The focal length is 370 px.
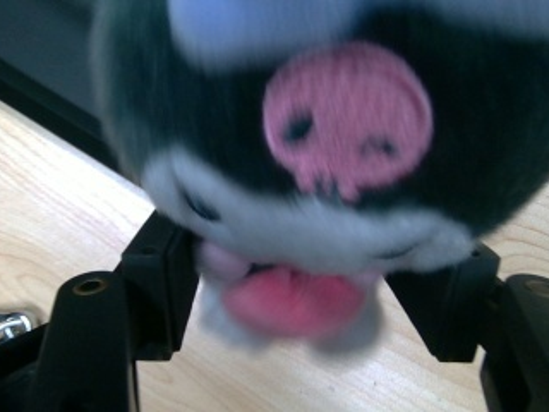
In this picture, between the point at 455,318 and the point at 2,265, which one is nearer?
the point at 455,318

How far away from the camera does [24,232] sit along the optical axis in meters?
0.200

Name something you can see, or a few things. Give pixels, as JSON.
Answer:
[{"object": "small plush toy", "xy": [343, 146]}]

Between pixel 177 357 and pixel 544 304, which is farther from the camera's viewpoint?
pixel 177 357

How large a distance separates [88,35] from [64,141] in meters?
0.055

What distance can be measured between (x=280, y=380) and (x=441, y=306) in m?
0.144

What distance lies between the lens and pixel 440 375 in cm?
19.0

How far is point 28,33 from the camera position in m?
0.185

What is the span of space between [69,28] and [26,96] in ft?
0.138

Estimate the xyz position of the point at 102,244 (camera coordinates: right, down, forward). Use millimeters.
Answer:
(-93, 21, 197)

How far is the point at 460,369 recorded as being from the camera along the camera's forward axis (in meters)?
0.189

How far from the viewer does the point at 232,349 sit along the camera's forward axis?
0.196 m

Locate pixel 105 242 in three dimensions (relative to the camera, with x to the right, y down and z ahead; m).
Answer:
(-0.091, 0.020, 0.197)

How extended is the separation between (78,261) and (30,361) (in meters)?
0.150

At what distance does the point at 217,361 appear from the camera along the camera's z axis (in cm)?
19.9

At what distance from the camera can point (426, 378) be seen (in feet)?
0.626

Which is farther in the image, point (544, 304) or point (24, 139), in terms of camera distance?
point (24, 139)

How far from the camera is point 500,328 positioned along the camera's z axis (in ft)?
0.231
